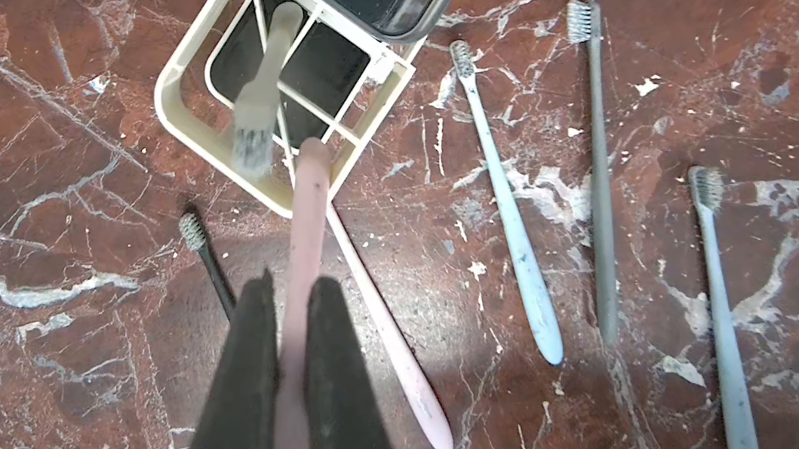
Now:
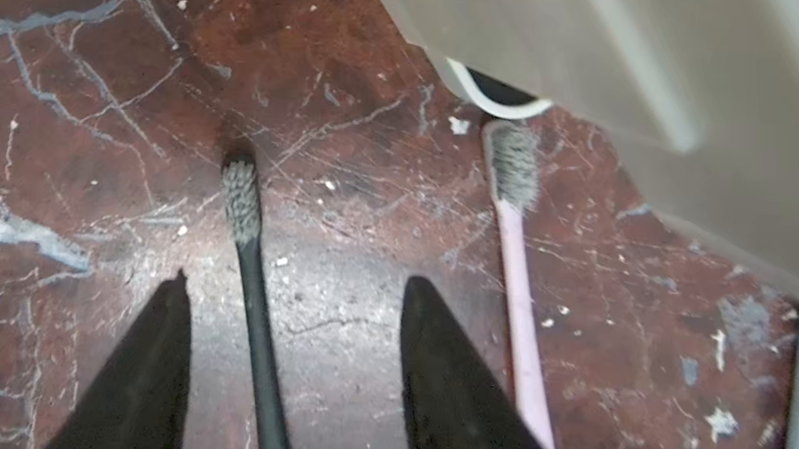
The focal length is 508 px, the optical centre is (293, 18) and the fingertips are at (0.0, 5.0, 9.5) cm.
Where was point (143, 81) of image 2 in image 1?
[137, 191]
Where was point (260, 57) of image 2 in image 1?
[185, 162]
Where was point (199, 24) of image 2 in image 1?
[154, 157]
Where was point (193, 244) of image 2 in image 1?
[182, 260]
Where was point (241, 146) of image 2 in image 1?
[189, 206]
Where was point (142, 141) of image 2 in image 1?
[144, 219]
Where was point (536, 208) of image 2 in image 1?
[338, 189]
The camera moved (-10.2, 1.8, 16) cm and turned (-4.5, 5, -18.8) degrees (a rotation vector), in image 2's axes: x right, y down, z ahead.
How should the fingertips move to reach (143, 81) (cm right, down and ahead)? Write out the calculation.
In image 1: (137, 191)
Lens distortion: small
Corrected for the turn = (137, 191) rotated by (4.5, -5, 18.8) degrees = (49, 86)
Disparity in x = 49 - 143 = -94 px
Pixels from centre = 49 - 293 = -244 px
Depth = (focal length * move right - pixels from centre * move ahead) / disparity = (508 * (-10.2) - (-244) * 16) / (-94) = (-5181.6 - (-3904)) / (-94) = -1277.6 / (-94) = 13.6 cm
Right of the camera = (x - centre x) * depth / focal length = (143 - 293) * 13.6 / 508 = -4.0 cm
Down from the camera = (y - centre y) * depth / focal length = (81 - 18) * 13.6 / 508 = 1.7 cm
From the fingertips = (right, down, depth) - fingertips = (-4.0, 1.7, 13.6) - (0.0, 5.0, 9.5) = (-4.0, -3.3, 4.1) cm
Would the fingertips close on that exact spot? no
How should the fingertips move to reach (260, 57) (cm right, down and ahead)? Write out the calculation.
In image 1: (185, 162)
Lens distortion: small
Corrected for the turn = (185, 162) rotated by (4.5, -5, 18.8) degrees = (106, 74)
Disparity in x = 106 - 260 = -154 px
Pixels from centre = 106 - 293 = -187 px
Depth = (focal length * move right - pixels from centre * move ahead) / disparity = (508 * (-10.2) - (-187) * 16) / (-154) = (-5181.6 - (-2992)) / (-154) = -2189.6 / (-154) = 14.2 cm
Right of the camera = (x - centre x) * depth / focal length = (260 - 293) * 14.2 / 508 = -0.9 cm
Down from the camera = (y - centre y) * depth / focal length = (57 - 18) * 14.2 / 508 = 1.1 cm
From the fingertips = (right, down, depth) - fingertips = (-0.9, 1.1, 14.2) - (0.0, 5.0, 9.5) = (-0.9, -3.9, 4.7) cm
Would the fingertips close on that exact spot? no
